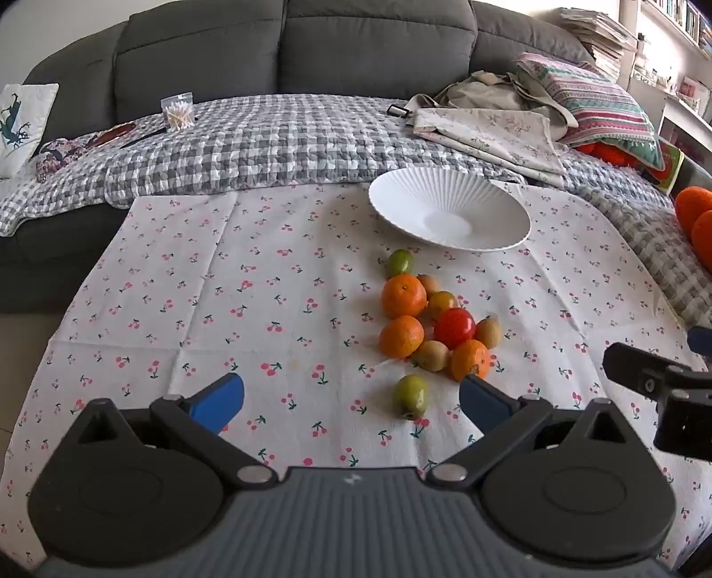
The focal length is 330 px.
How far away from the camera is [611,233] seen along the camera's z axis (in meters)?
0.40

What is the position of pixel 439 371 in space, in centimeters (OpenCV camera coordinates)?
(7.4, 6.0, 26.7)

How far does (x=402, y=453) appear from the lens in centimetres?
21.9

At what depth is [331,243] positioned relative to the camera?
0.39 metres

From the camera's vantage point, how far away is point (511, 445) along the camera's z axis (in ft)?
0.22

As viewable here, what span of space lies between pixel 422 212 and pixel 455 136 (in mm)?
203

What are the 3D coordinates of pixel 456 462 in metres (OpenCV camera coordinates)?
(0.023, 0.036, 0.064)

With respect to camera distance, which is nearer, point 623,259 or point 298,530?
point 298,530

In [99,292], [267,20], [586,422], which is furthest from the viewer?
[267,20]

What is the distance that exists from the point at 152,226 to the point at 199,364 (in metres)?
0.28

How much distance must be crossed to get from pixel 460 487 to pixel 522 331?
283 mm

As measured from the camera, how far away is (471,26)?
724mm

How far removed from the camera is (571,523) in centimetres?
3.9

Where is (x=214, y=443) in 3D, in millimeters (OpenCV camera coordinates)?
(-33, 35, 70)

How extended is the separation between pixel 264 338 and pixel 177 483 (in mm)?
244

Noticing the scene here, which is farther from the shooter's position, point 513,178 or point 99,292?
point 513,178

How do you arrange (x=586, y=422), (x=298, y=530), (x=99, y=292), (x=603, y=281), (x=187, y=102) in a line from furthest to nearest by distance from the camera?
(x=187, y=102), (x=603, y=281), (x=99, y=292), (x=586, y=422), (x=298, y=530)

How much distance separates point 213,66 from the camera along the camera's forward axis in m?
0.75

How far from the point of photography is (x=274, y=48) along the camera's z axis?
0.77 meters

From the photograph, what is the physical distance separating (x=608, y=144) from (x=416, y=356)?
78.6 centimetres

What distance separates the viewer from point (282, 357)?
0.910 feet

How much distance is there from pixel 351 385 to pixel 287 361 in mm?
58
